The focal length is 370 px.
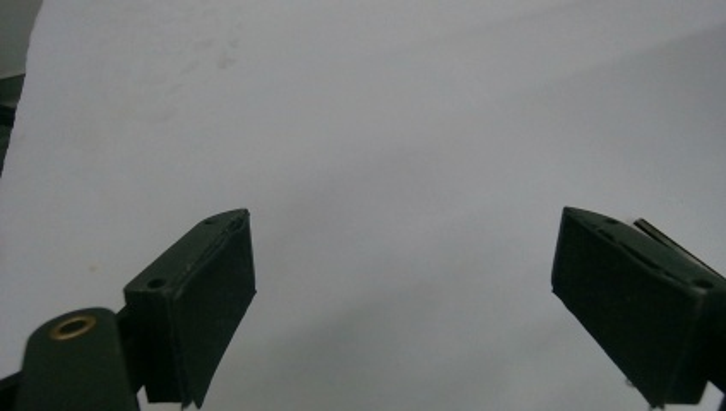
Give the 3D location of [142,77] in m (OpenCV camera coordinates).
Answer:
(-0.137, -0.080, 0.230)

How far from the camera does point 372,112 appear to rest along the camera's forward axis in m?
0.202

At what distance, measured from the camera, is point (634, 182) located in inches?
6.58

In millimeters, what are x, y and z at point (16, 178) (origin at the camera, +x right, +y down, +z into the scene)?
(-173, -13, 184)

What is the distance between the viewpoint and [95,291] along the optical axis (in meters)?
0.146

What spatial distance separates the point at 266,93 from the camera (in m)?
0.216

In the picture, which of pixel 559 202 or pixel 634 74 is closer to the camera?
pixel 559 202

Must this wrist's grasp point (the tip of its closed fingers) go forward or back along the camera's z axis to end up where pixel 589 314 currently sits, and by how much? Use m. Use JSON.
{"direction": "back", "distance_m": 0.030}

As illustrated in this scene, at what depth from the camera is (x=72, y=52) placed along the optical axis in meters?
0.251

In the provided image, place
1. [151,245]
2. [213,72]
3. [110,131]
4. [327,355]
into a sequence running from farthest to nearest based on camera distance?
[213,72]
[110,131]
[151,245]
[327,355]

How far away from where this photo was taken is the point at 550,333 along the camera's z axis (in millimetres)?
129

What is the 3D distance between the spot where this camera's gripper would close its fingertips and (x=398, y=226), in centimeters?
4.5

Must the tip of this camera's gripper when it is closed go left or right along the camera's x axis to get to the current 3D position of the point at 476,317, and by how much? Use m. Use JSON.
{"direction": "right", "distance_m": 0.031}

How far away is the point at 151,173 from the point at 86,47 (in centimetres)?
14.6

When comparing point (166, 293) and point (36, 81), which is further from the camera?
point (36, 81)

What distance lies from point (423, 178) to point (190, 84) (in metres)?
0.154

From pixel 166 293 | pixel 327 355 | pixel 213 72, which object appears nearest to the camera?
pixel 166 293

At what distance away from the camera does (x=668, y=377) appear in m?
0.066

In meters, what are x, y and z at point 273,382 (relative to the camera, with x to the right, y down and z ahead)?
(-0.030, 0.059, 0.124)

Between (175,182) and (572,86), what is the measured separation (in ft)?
0.716

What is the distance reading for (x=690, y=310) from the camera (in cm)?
6.1

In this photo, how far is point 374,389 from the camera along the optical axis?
121 mm

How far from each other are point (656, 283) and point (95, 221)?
0.201 m

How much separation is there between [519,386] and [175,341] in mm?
107

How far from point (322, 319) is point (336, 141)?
9.2 cm

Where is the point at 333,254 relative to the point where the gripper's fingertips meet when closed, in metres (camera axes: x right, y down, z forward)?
(-0.022, 0.012, 0.038)
